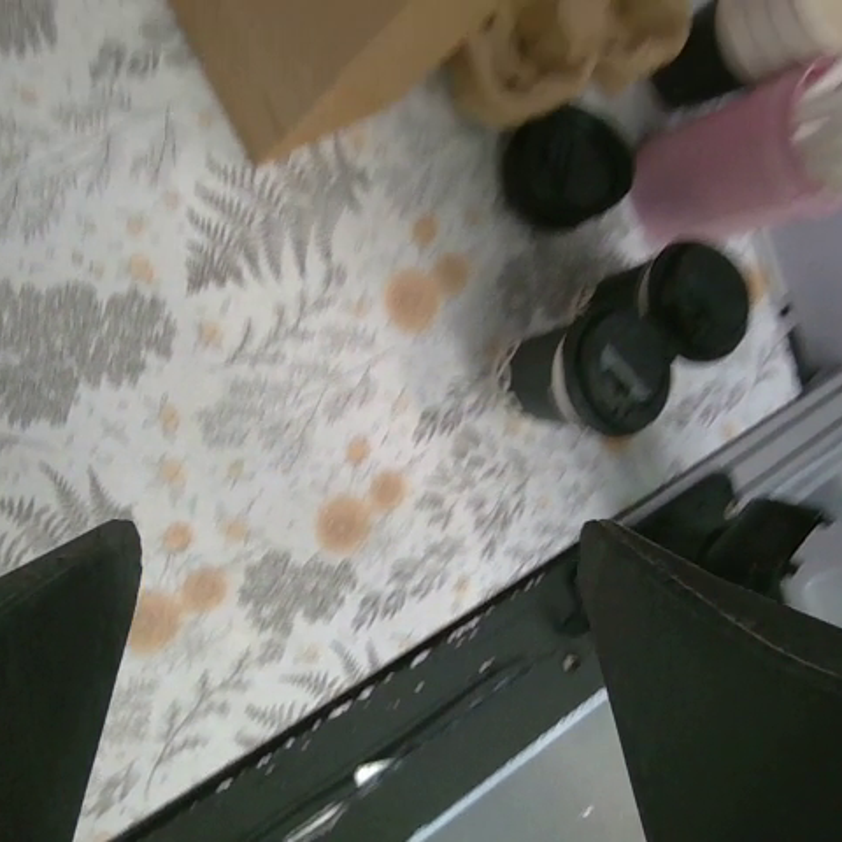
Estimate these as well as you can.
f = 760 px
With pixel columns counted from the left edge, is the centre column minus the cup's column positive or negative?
Negative.

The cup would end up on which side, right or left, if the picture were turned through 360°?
Right.

